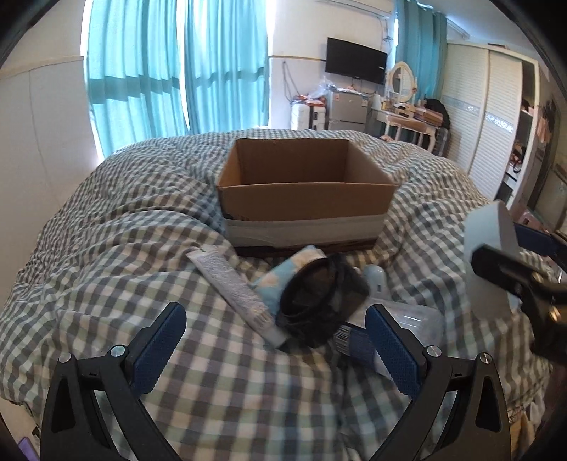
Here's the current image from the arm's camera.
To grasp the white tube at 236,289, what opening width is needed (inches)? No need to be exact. That'd be about 1 inch.
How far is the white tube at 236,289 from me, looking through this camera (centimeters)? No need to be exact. 18 centimeters, roughly.
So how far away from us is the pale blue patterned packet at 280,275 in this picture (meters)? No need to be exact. The camera is 0.20 meters from the pale blue patterned packet at 280,275.
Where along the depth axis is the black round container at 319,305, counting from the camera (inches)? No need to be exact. The depth is 6 inches.
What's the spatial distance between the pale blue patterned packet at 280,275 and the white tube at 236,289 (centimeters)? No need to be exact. That's roughly 4 centimeters.
